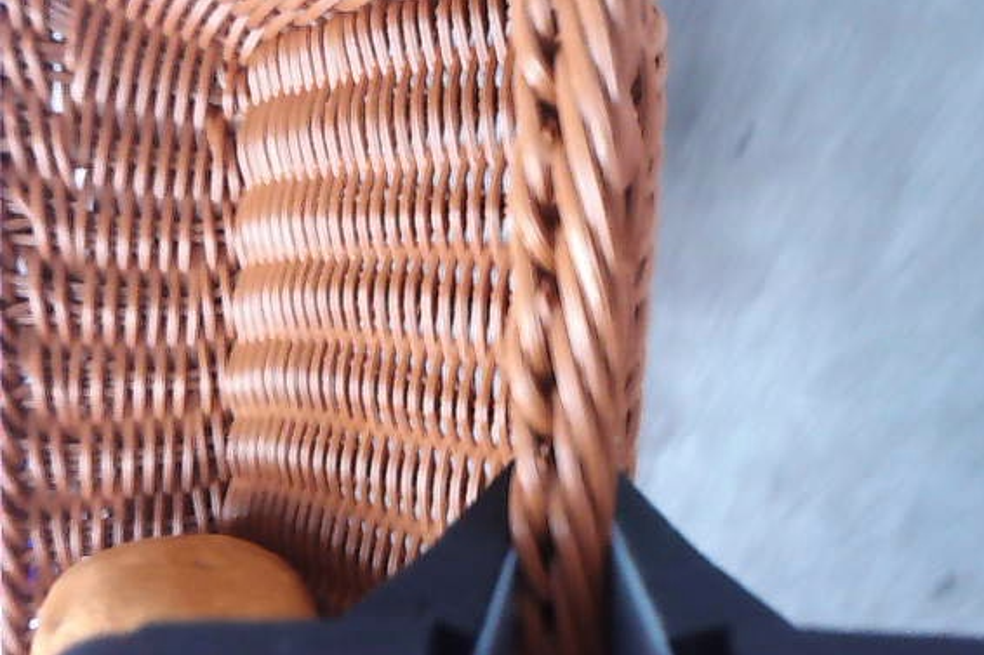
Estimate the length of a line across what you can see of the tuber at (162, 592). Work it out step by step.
Actual span ≈ 6.0 cm
Opposite edges: (35, 622), (289, 564)
Span in pixels = √((289 − 35)² + (622 − 564)²) = 261 px
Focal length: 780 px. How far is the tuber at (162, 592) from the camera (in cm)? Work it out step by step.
Distance from the camera = focal length × actual span ÷ span in pixels = 780 × 6.0 ÷ 261 = 17.9 cm
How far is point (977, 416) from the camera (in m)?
0.240
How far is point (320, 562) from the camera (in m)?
0.196
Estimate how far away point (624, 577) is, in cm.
9.4
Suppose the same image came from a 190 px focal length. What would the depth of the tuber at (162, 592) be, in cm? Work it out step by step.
Distance from the camera = focal length × actual span ÷ span in pixels = 190 × 6.0 ÷ 261 = 4.4 cm
